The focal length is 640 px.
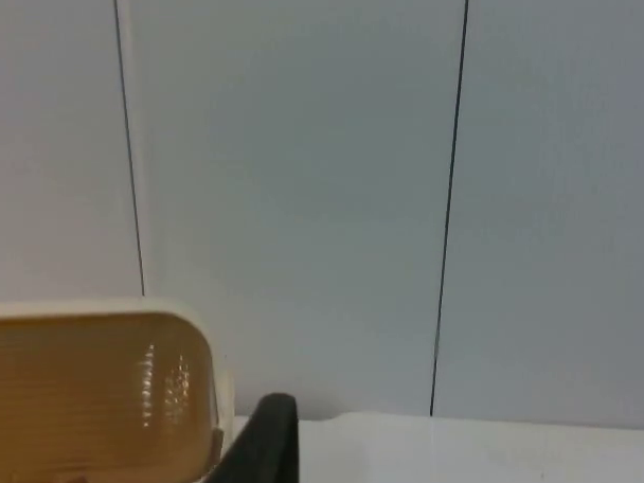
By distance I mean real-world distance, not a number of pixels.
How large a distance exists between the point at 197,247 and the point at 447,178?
0.33 meters

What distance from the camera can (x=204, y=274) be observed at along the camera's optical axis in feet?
2.82

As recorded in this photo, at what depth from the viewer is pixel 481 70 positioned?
741 mm

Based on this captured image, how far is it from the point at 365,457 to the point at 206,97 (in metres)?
0.49

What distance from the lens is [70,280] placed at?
0.88 m

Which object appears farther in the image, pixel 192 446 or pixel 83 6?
pixel 83 6

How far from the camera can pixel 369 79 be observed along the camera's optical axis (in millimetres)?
751

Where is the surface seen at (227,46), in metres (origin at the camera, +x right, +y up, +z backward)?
(-0.108, 0.223, -0.750)

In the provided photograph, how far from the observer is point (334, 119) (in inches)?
30.32

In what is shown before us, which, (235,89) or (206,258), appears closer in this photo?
(235,89)

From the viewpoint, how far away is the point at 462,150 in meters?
0.77

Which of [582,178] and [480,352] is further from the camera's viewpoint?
[480,352]

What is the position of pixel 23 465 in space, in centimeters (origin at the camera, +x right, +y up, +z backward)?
(-26.8, -20.2, -58.2)

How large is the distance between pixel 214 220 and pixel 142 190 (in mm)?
97

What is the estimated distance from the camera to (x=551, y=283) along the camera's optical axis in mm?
827

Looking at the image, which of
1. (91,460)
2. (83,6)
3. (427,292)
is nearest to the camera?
(91,460)

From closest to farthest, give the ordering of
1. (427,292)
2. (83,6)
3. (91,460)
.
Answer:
1. (91,460)
2. (83,6)
3. (427,292)

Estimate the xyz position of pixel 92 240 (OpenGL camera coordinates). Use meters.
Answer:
(-0.301, 0.000, -0.855)

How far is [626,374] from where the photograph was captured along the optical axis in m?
0.87

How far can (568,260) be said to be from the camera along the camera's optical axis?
81.4cm

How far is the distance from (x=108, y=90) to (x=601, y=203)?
0.60m

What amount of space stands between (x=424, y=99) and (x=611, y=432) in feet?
1.74

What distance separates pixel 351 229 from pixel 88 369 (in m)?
0.36
